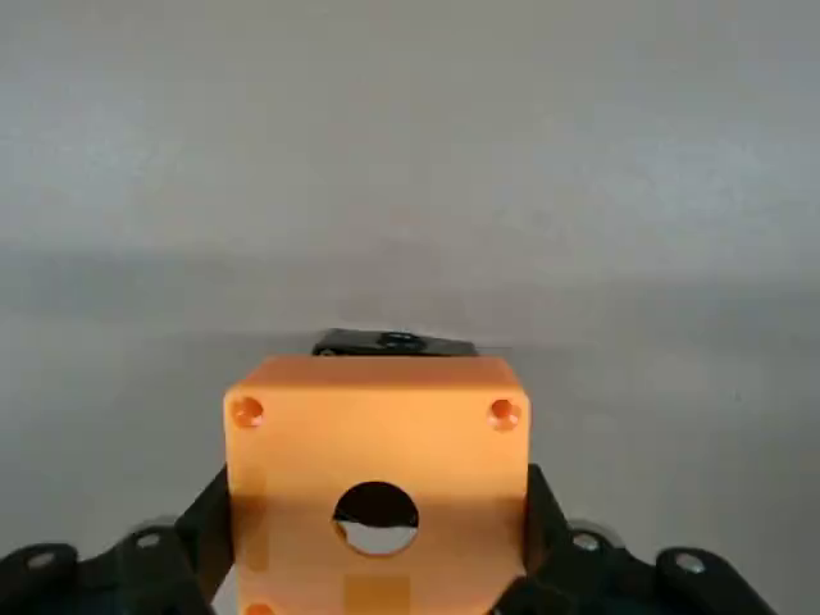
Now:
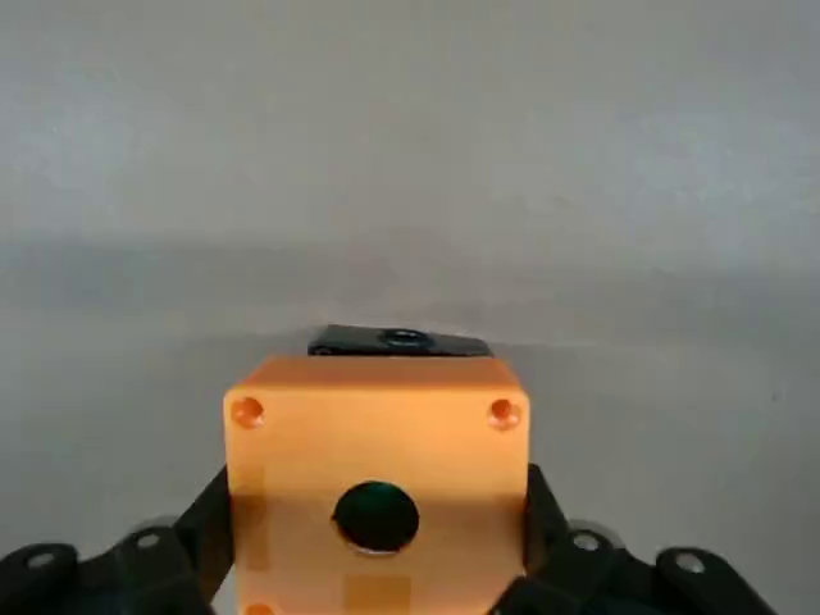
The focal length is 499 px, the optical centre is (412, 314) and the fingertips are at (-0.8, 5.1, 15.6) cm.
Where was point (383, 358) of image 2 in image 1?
[385, 357]
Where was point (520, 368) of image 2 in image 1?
[518, 368]
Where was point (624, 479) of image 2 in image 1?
[608, 477]
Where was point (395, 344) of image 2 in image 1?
[392, 345]
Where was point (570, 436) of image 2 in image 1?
[558, 433]
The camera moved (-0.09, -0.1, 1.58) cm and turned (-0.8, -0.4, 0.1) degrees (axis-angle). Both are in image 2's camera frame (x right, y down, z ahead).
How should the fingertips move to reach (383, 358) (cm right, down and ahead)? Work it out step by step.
Same point in image 1: (385, 357)
Lens distortion: small
With the camera's turn undone = (385, 357) rotated by (0.8, 0.4, -0.1) degrees = (389, 350)
Parallax in y = 350 - 358 = -8 px, too small to triangulate
Depth: about 15.4 cm
Right of the camera = (x - centre x) * depth / focal length = (383 - 412) * 15.4 / 499 = -0.9 cm
Down from the camera = (y - centre y) * depth / focal length = (358 - 314) * 15.4 / 499 = 1.4 cm
Offset = (right, down, depth) - fingertips = (-0.9, 1.4, 15.4) - (-0.8, 5.1, 15.6) = (-0.1, -3.7, -0.2) cm
If I closed now, would that point be between the fingertips? no
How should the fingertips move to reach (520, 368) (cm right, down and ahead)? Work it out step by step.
Same point in image 1: (518, 368)
Lens distortion: small
With the camera's turn undone = (518, 368) rotated by (0.8, 0.4, -0.1) degrees = (522, 361)
Parallax in y = 361 - 368 = -7 px, too small to triangulate
Depth: about 20.9 cm
Right of the camera = (x - centre x) * depth / focal length = (520 - 412) * 20.9 / 499 = 4.5 cm
Down from the camera = (y - centre y) * depth / focal length = (368 - 314) * 20.9 / 499 = 2.3 cm
Offset = (right, down, depth) - fingertips = (4.5, 2.3, 20.9) - (-0.8, 5.1, 15.6) = (5.3, -2.8, 5.3) cm
If I closed now, would that point be between the fingertips? no
